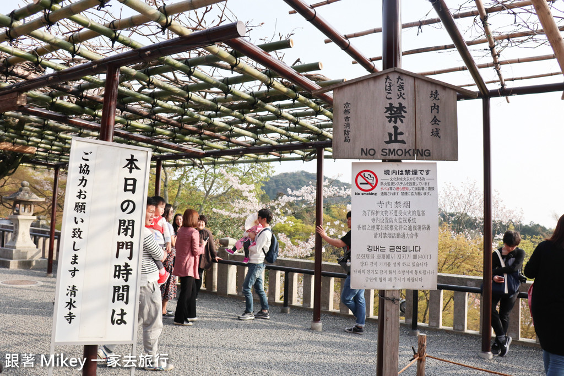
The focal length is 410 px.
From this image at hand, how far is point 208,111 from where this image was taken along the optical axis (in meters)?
6.16

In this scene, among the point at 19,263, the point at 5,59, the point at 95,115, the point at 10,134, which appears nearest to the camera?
the point at 5,59

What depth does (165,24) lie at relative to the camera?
10.4ft

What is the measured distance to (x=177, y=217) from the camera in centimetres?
742

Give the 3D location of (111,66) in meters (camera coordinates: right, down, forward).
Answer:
(-1.48, -1.05, 3.52)

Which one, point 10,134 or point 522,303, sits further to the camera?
point 522,303

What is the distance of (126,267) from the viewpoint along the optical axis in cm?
331

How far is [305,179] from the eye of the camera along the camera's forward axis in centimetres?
3153

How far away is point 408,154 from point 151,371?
349 centimetres

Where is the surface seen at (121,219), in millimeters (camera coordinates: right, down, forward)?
(-1300, 259, 3283)

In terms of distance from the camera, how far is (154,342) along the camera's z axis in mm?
4230

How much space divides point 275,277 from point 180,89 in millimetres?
4493

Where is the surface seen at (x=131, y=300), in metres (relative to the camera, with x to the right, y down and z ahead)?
(-1.24, 0.93, 3.36)

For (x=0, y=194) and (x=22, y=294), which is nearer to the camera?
(x=22, y=294)

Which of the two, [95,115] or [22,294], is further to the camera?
[22,294]

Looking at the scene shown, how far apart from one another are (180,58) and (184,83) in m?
0.74

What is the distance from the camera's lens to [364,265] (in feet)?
8.38

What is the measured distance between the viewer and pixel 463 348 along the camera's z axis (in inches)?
216

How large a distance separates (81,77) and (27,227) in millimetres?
9104

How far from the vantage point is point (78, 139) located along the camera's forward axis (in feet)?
10.1

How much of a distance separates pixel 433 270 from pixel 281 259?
593 cm

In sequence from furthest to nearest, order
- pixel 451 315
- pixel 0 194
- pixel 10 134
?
pixel 0 194, pixel 451 315, pixel 10 134

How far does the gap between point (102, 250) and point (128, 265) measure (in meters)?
0.24
